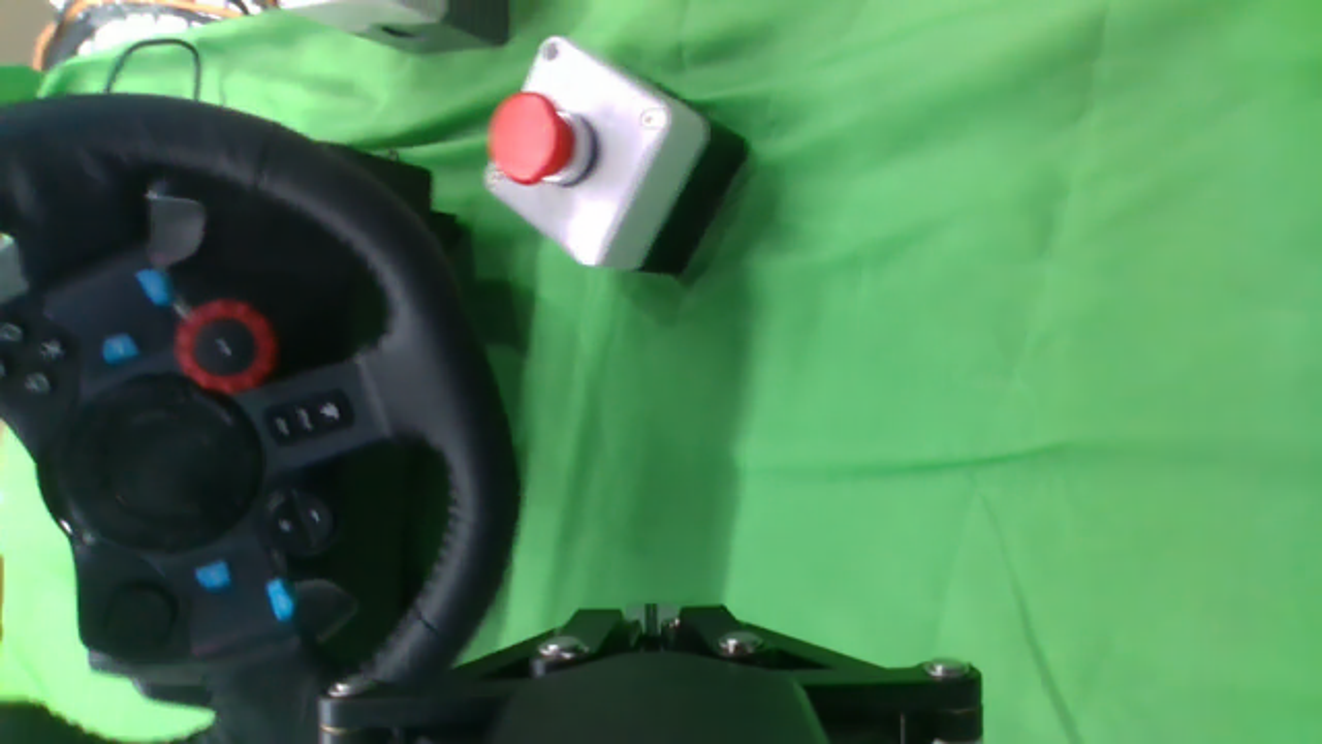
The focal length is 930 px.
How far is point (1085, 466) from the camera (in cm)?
34.0
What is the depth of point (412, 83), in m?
0.507
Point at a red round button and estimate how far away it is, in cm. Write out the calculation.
Position in the image: (529, 145)
Edge pixels: (498, 109), (559, 170)
Size in the image = sqrt((559 - 498)^2 + (170 - 109)^2) = 86 px
Actual size ≈ 3.5 cm
Depth = focal length * actual size / size in the image = 930 * 3.5 / 86 = 37.8 cm
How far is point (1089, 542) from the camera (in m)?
0.340
